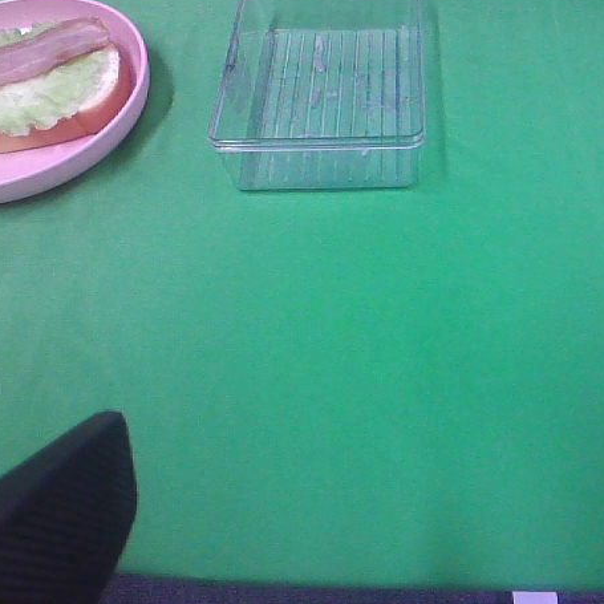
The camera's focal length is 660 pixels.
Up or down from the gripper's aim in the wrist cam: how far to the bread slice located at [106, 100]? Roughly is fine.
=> up by 2 centimeters
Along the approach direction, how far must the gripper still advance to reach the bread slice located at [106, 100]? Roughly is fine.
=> 38 centimeters
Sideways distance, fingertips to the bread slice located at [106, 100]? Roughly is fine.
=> left by 18 centimeters
